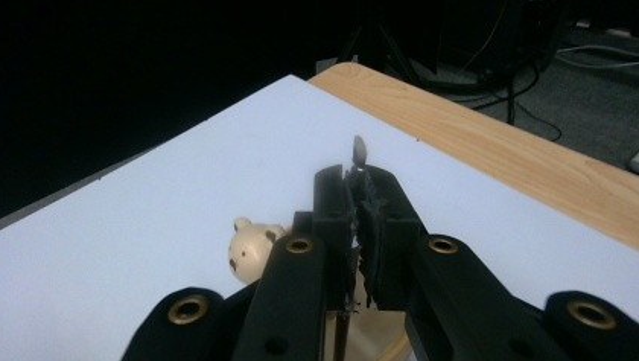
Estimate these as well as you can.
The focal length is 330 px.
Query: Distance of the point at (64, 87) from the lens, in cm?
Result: Approximately 86.1 centimetres.
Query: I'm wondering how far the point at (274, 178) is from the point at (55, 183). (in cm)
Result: Approximately 103.9 centimetres.
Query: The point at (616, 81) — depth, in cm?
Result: Approximately 131.3 centimetres.
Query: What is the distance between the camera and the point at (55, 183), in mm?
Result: Approximately 999 millimetres.
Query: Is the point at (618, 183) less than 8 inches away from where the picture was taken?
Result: No.
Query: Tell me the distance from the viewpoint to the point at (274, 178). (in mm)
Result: Approximately 298 millimetres.
